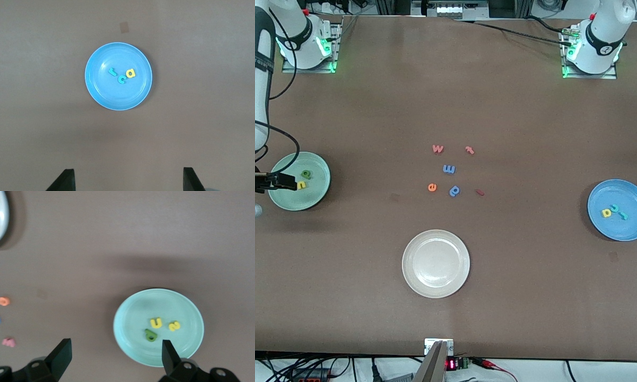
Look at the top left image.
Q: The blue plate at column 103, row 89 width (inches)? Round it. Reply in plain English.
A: The blue plate at column 103, row 89 has a width of 8 inches.
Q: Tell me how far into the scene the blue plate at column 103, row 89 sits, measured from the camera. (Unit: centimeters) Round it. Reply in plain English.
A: The depth of the blue plate at column 103, row 89 is 56 centimeters.
